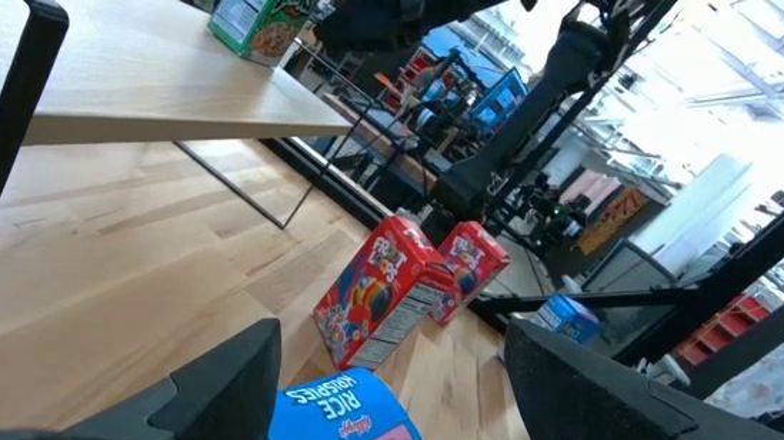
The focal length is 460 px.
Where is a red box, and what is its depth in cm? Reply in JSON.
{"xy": [393, 283], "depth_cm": 37.4}
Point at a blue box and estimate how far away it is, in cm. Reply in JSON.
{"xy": [561, 315], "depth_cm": 60.3}
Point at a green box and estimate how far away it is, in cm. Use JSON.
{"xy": [257, 26], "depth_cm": 40.4}
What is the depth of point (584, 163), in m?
4.063
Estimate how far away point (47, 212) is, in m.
0.331
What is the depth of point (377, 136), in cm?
175.0
